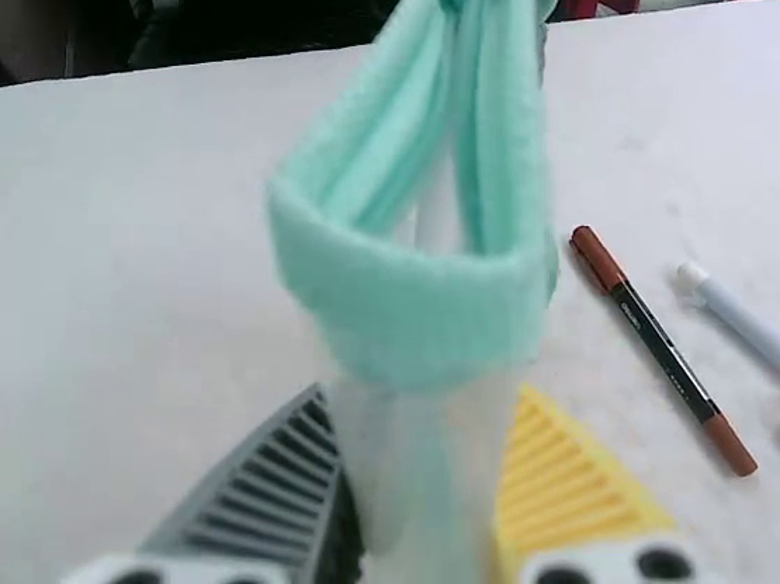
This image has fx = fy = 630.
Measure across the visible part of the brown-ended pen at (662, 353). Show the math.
Real span ≈ 13.7 cm
Edges: (575, 231), (748, 473)
Span in the image = √((748 - 575)² + (473 - 231)²) = 297 px
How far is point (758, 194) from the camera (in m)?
0.369
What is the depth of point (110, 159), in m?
0.370
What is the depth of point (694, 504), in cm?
25.7
